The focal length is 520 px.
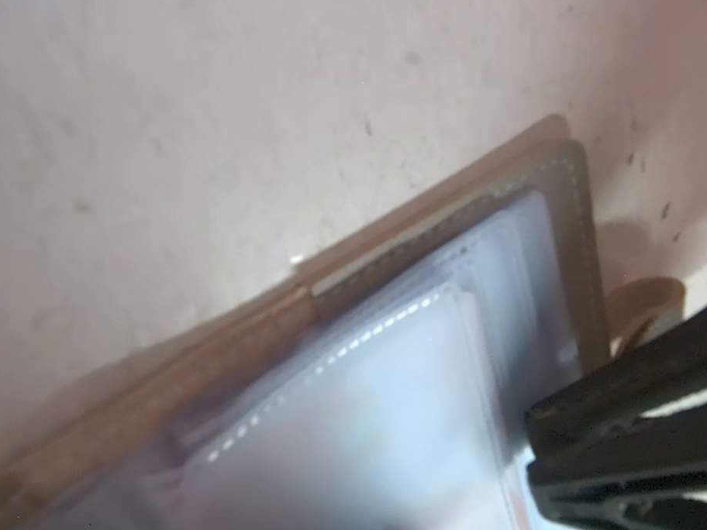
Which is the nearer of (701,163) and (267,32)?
(267,32)

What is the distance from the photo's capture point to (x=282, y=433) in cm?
8.1

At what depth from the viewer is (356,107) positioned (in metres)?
0.079

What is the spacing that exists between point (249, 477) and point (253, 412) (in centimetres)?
1.0

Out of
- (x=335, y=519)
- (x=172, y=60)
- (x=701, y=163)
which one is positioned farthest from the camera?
(x=701, y=163)

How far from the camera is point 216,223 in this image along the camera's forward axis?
0.074m

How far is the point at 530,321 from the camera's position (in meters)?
0.102

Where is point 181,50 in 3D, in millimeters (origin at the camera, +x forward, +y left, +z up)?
(68, 20, 24)

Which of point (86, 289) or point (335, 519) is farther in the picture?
point (335, 519)

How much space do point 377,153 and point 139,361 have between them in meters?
0.044

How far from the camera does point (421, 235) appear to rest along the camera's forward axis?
0.090m

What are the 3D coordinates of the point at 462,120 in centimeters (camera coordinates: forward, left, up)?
(8.8, -1.9, 2.2)

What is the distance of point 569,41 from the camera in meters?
0.094

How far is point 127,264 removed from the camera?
71 mm

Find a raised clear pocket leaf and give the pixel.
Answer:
[347,441]

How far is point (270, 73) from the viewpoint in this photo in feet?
0.238

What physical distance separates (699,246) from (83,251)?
0.140 metres
